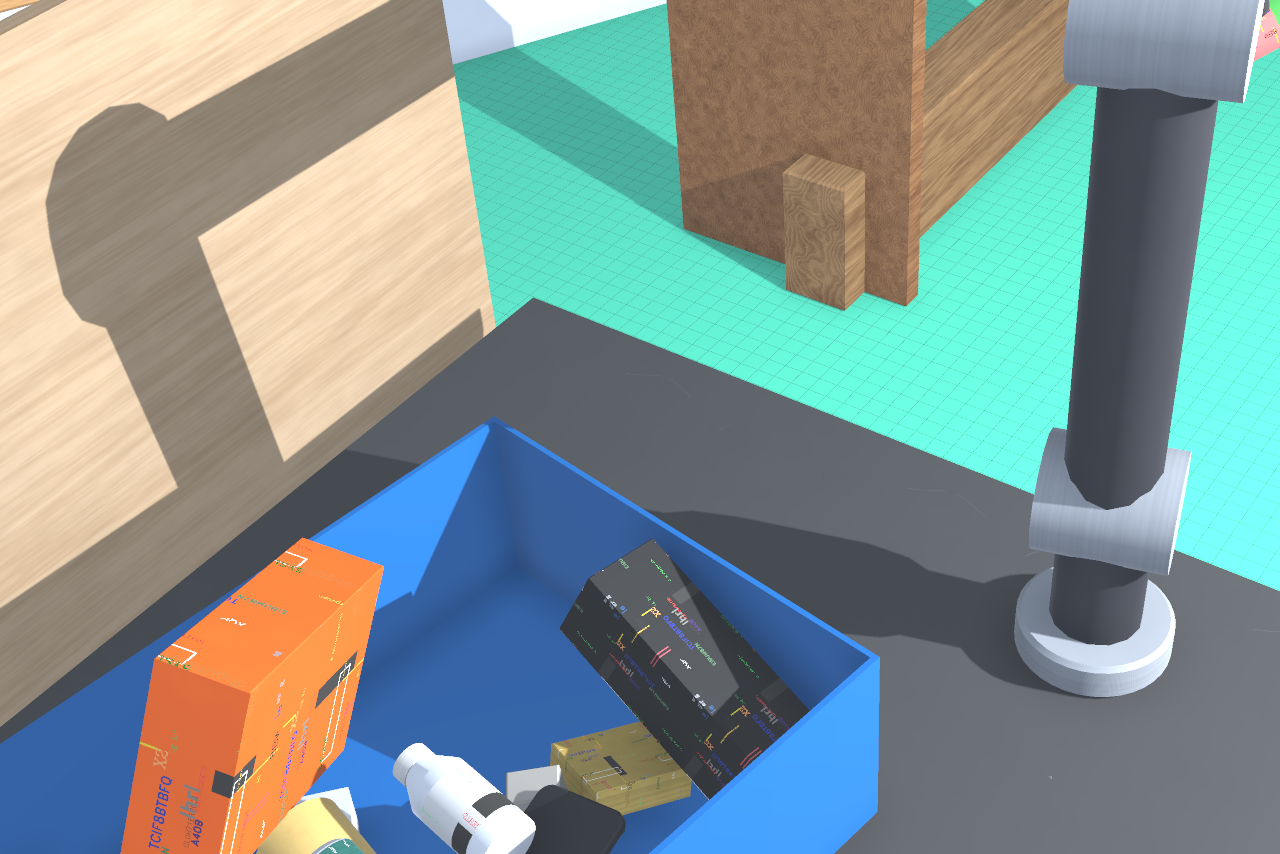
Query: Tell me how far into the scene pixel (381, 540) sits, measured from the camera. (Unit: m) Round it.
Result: About 1.4 meters from the camera.
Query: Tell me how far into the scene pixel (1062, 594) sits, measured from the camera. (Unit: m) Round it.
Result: About 1.4 meters from the camera.
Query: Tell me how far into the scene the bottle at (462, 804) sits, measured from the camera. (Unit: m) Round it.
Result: About 1.2 meters from the camera.
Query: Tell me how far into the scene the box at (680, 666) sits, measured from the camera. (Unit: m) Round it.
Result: About 1.2 meters from the camera.
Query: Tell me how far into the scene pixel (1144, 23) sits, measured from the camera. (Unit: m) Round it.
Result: About 1.0 meters from the camera.
